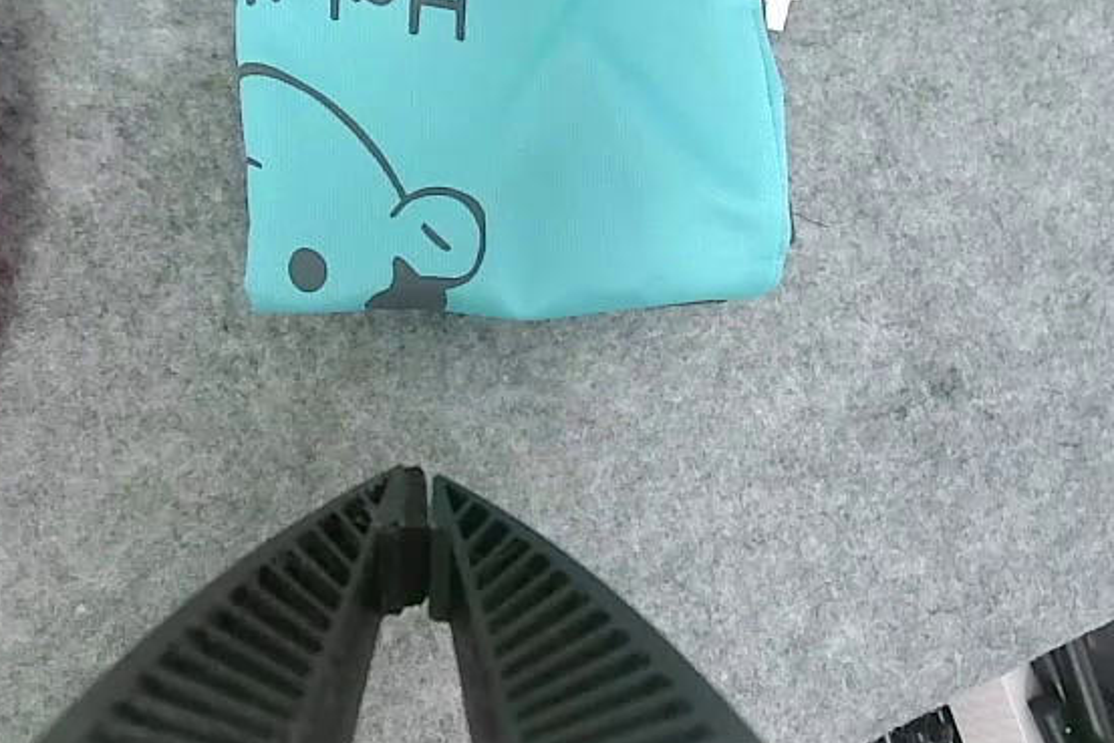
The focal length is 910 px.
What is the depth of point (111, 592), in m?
0.255
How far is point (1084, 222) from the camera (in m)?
0.325
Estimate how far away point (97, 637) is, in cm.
25.4
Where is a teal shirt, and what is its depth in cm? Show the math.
Location: (500, 89)
Edge pixels: (238, 92), (782, 92)
Apparent size = 782 - 238 = 544 px
Real size ≈ 14.2 cm
Depth = focal length × real size / apparent size = 910 × 14.2 / 544 = 23.8 cm
